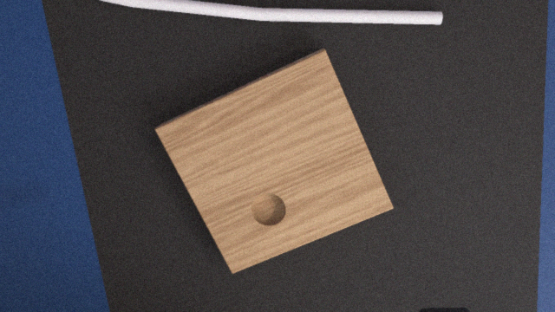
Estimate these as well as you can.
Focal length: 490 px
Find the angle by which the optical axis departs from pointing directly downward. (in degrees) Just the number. 15
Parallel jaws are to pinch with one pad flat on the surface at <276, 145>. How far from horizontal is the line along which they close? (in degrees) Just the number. 90
